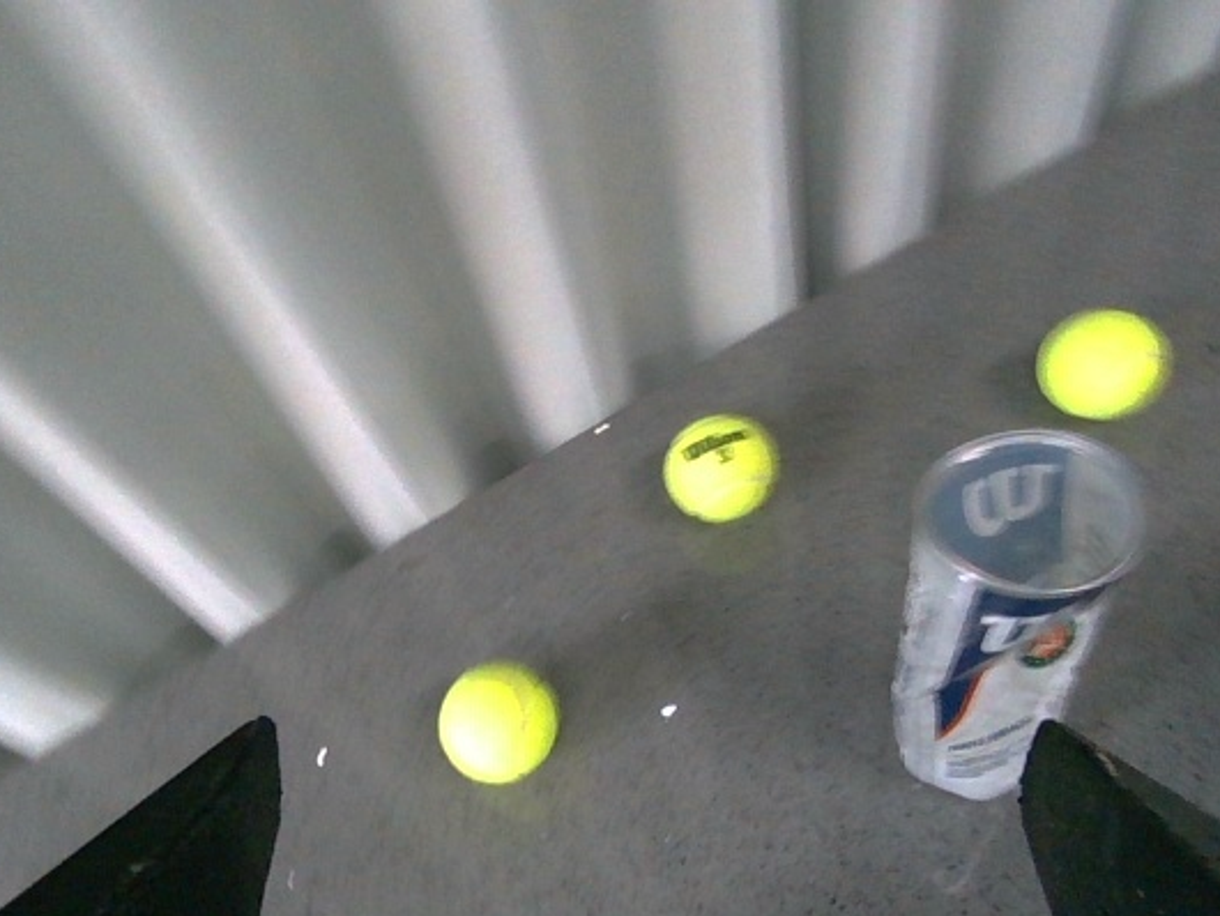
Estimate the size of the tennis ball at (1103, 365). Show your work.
Physical span ≈ 6.4 cm
Edges: (1103, 311), (1103, 420)
Span in pixels = 420 - 311 = 109 px
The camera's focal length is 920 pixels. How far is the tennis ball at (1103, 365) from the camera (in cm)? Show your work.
Distance from the camera = focal length * physical span / span in pixels = 920 * 6.4 / 109 = 54.0 cm
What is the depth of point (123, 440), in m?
0.516
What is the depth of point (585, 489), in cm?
67.1
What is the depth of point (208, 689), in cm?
64.9
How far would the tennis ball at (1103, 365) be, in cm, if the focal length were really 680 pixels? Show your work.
Distance from the camera = focal length * physical span / span in pixels = 680 * 6.4 / 109 = 39.9 cm
